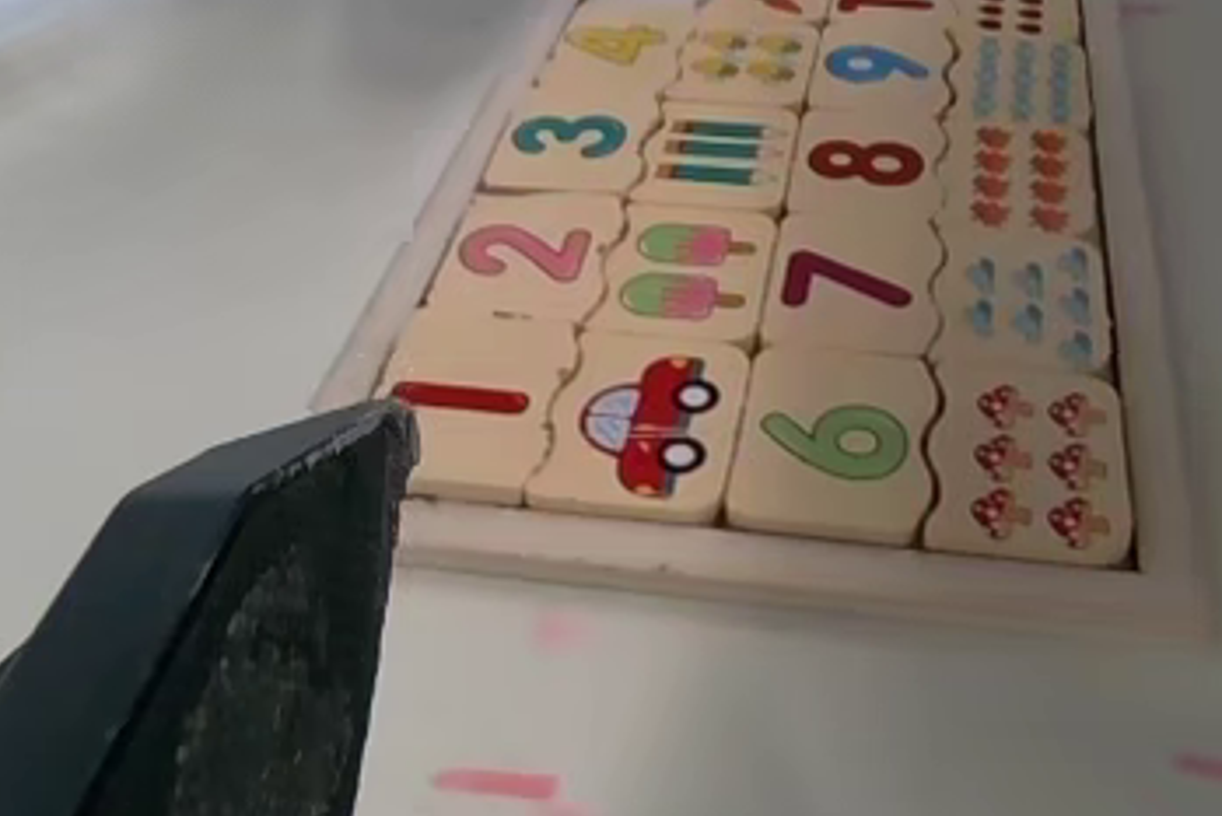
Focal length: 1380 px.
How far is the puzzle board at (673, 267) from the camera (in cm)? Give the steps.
Actual span ≈ 12.7 cm
Opposite edges: (409, 247), (1159, 305)
Span in the image = √((1159 − 409)² + (305 − 247)²) = 752 px
Distance = focal length × actual span / span in the image = 1380 × 12.7 / 752 = 23.3 cm
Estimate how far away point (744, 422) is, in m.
0.202
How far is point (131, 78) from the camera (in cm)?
28.6
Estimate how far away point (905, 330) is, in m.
0.218
